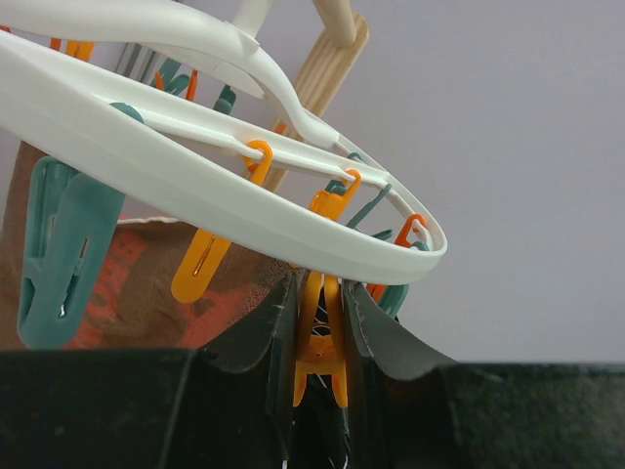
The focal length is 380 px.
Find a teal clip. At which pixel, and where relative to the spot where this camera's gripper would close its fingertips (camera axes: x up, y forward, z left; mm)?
(59, 254), offset (14, -44, 73)

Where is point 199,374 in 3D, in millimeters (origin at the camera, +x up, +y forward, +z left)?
(-13, 35, 11)

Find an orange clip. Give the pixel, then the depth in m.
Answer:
(320,343), 0.129 m

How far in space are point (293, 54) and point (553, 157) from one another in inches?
14.63

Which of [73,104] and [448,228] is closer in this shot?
[73,104]

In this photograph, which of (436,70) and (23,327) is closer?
(23,327)

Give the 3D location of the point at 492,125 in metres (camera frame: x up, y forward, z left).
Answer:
(0.144, 0.500, -0.231)

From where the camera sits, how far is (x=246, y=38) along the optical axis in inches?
8.27

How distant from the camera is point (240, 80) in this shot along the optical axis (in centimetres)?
23.2

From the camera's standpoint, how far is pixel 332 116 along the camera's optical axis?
0.53 m

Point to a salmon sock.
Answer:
(145, 288)

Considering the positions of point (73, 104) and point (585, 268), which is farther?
point (585, 268)

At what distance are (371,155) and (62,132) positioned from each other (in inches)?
18.71

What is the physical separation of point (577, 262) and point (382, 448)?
0.56 m

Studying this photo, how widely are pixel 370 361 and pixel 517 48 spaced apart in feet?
1.78

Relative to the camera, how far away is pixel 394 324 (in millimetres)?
94

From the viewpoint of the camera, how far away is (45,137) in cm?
8.0

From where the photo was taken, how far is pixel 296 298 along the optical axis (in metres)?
0.12

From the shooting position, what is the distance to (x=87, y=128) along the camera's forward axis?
3.16 inches

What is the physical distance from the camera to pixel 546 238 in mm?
512
